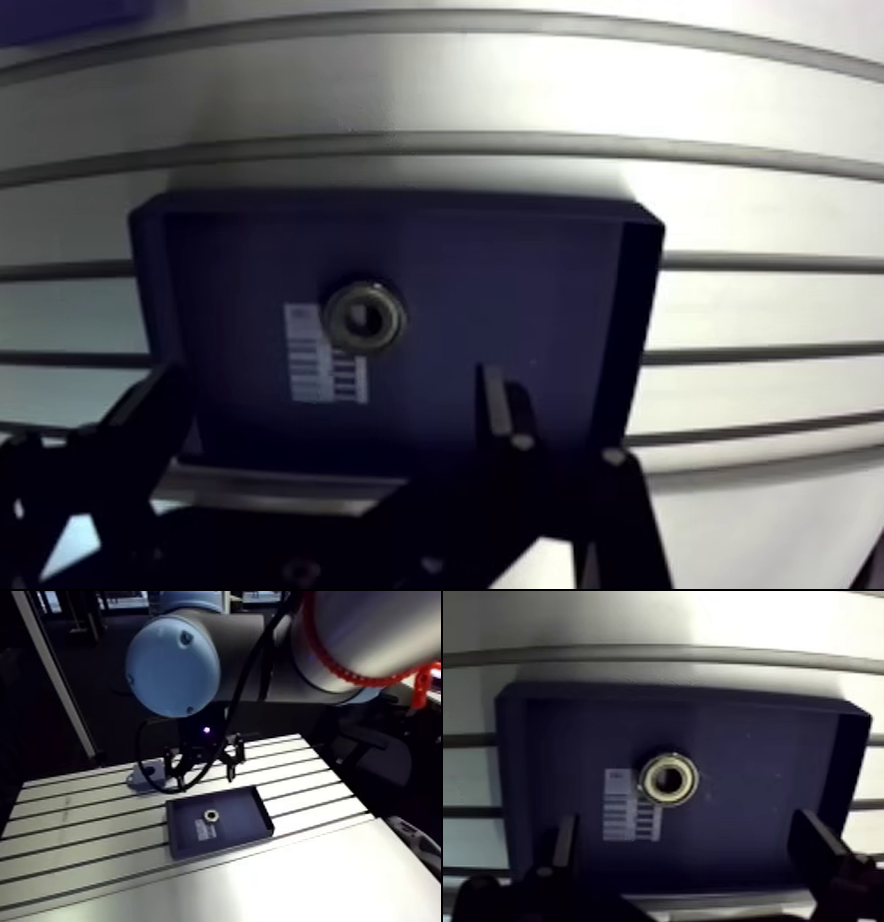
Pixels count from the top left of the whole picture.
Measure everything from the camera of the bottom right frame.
| the surface at x=564, y=859 depth estimate | 12.9 cm. |
| point-to-point distance the dark shallow tray at x=769, y=772–the surface at x=466, y=599 | 20.7 cm. |
| extra depth of the surface at x=606, y=760 over the surface at x=466, y=599 | 4.1 cm. |
